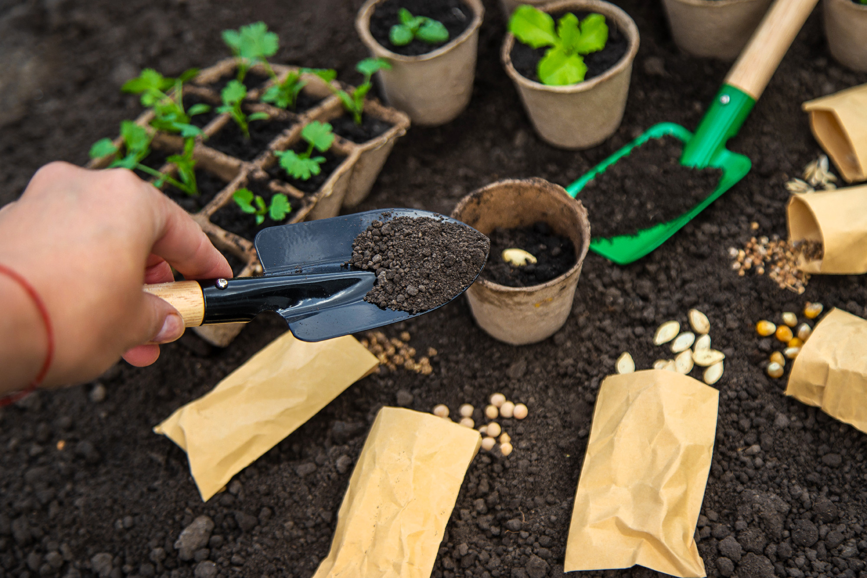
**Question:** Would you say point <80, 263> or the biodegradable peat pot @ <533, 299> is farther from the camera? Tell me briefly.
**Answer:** The more distant is the biodegradable peat pot @ <533, 299>.

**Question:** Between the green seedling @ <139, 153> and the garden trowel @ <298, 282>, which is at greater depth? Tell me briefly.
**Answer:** The green seedling sits farther back.

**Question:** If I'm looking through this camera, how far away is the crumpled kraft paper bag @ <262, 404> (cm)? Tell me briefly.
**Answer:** Estimated at 41.1 centimeters.

